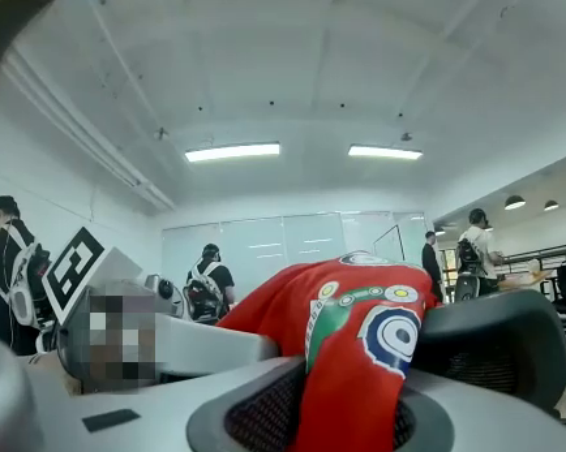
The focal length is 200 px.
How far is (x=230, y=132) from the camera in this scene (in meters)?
3.421

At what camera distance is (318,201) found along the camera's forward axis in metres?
3.917

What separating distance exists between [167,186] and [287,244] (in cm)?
273.8

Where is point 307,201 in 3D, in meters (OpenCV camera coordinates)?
(0.470, -0.499, 3.916)

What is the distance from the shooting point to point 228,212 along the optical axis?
382.5 centimetres

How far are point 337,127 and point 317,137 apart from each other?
1.339ft

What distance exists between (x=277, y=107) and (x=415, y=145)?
2.950 metres

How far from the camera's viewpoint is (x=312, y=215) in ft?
12.532

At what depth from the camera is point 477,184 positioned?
8.445 feet

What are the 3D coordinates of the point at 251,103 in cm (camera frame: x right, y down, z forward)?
(-54.5, -191.9, 295.6)

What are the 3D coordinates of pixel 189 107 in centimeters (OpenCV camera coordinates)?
(-150.3, -187.8, 290.2)

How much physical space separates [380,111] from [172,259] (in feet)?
14.975

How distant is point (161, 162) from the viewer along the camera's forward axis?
345.6 centimetres

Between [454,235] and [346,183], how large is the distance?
5032 mm

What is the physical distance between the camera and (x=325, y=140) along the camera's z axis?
3594 mm

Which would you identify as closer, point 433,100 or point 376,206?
point 433,100

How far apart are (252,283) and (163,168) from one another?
9.380 feet

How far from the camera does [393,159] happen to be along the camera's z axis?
381.8 centimetres

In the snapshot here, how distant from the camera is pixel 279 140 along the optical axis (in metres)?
3.600
